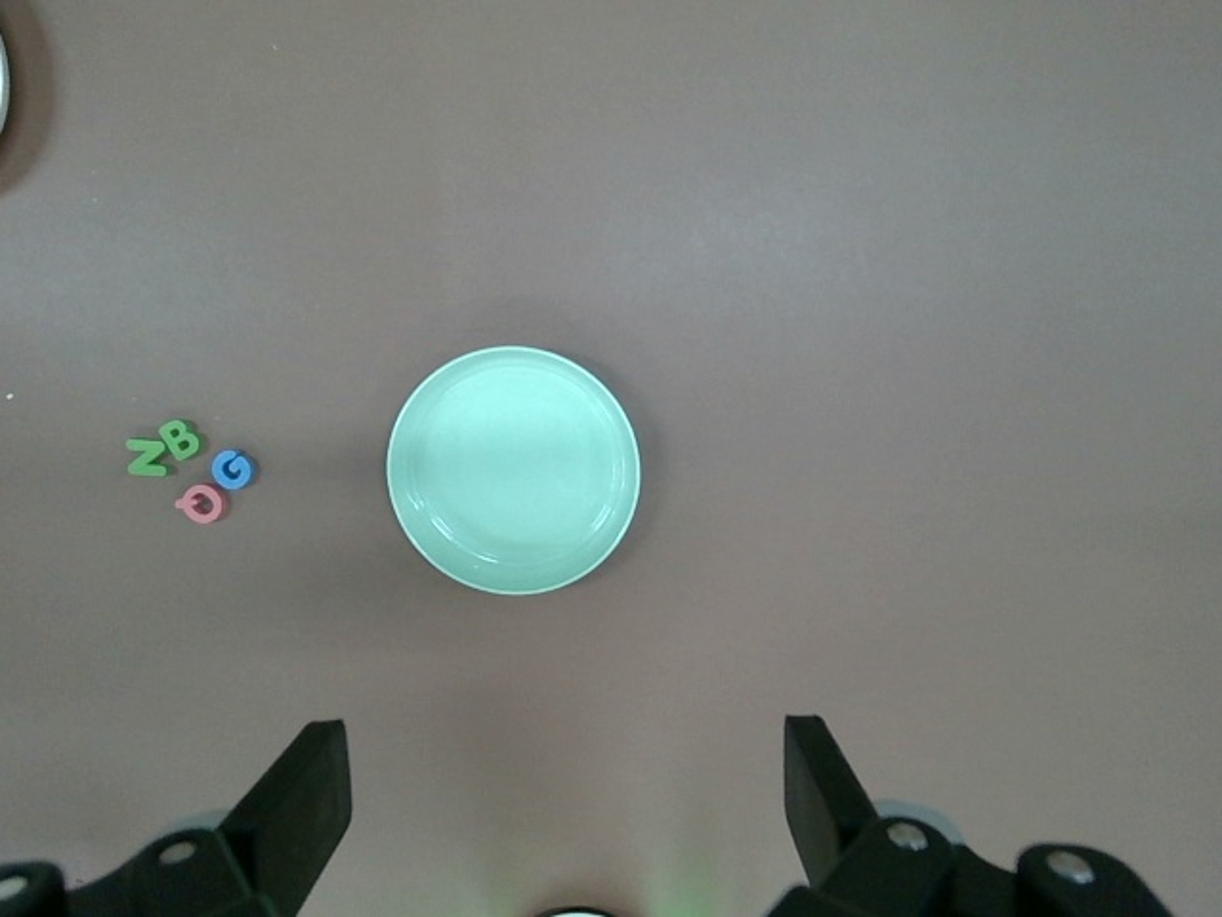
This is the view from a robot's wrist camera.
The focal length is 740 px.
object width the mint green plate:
0.20 m
